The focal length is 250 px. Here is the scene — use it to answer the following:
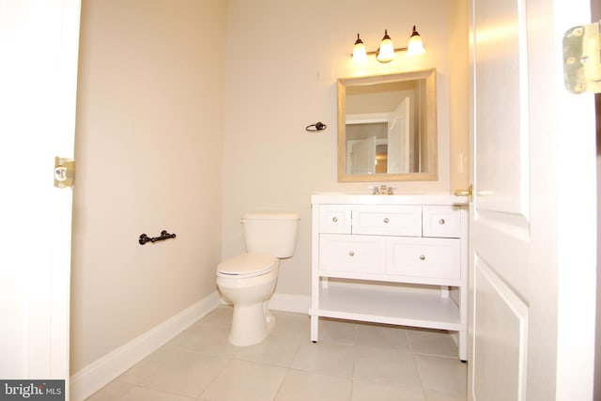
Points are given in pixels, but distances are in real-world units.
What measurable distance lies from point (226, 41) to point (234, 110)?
632 millimetres

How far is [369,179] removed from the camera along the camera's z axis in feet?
6.25

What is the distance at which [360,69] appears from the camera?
1.93m

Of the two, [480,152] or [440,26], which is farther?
[440,26]

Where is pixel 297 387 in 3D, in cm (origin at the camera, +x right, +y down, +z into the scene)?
(-2, 91, 119)

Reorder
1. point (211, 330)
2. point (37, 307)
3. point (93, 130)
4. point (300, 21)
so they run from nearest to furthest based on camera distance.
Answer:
1. point (37, 307)
2. point (93, 130)
3. point (211, 330)
4. point (300, 21)

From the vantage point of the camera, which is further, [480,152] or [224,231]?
[224,231]

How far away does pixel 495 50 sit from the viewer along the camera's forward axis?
607 millimetres

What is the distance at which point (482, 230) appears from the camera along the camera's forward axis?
70 centimetres

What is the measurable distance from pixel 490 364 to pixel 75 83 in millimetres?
1160

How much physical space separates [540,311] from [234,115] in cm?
225

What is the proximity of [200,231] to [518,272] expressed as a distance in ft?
6.16

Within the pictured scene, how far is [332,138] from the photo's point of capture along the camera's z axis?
1979 mm

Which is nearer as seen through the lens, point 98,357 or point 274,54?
point 98,357

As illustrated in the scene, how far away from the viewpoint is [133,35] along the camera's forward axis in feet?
4.43

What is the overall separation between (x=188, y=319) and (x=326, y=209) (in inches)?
49.9

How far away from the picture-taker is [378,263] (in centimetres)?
147

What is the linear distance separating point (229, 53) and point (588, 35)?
242 centimetres

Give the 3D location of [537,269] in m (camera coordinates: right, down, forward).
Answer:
(0.39, 0.11, 0.40)

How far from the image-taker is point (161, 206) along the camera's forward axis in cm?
155

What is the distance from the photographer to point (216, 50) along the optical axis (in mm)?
2092

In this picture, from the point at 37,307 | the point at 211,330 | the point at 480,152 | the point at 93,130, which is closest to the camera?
the point at 37,307

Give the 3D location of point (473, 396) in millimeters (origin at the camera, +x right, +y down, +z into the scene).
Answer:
(541, 612, 768)
